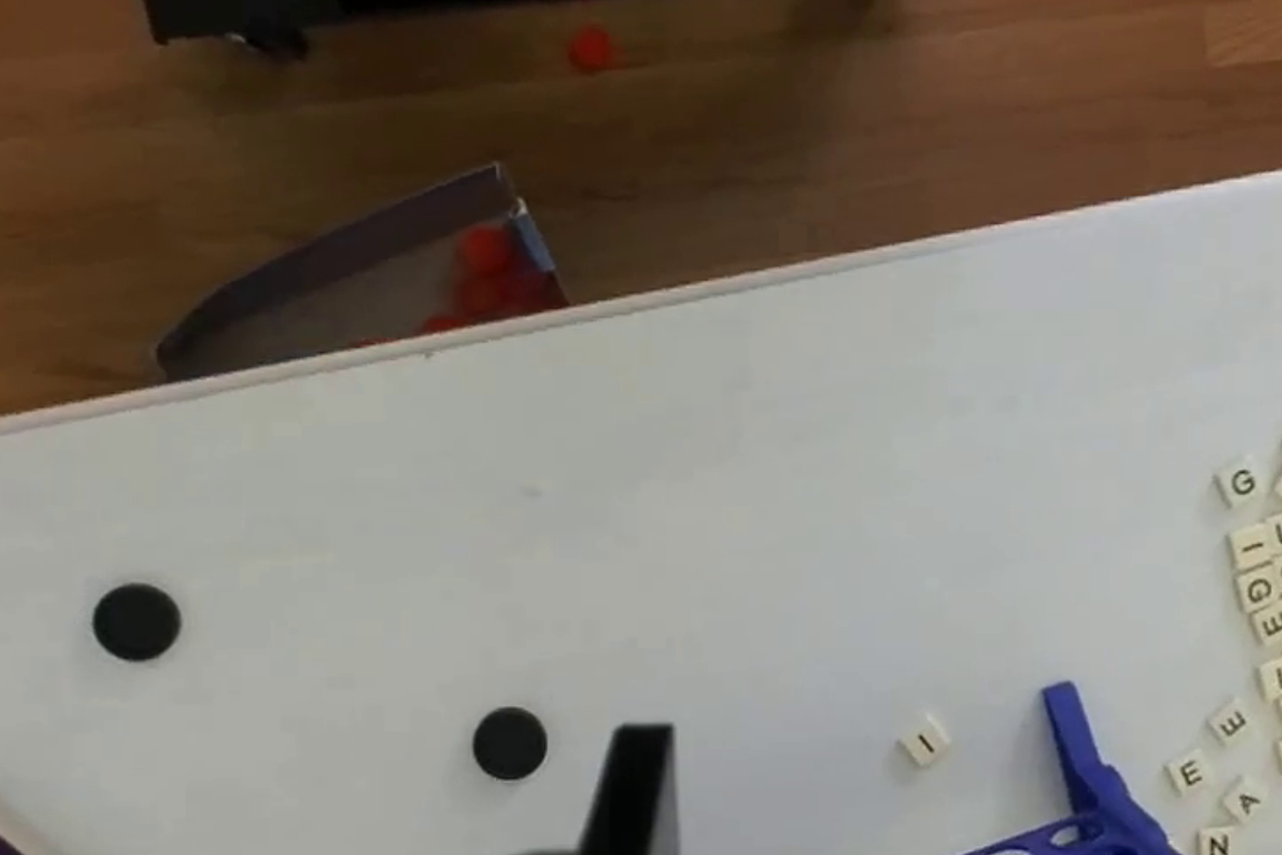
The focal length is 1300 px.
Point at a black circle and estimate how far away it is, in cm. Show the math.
Location: (138, 617)
Opposite edges: (95, 636), (177, 608)
Size in pixels = √((177 - 95)² + (636 - 608)²) = 87 px
Physical size ≈ 3.3 cm
Distance = focal length · physical size / size in pixels = 1300 · 3.3 / 87 = 49.3 cm
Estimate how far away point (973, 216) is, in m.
1.213
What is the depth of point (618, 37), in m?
1.118
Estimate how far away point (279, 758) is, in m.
0.553
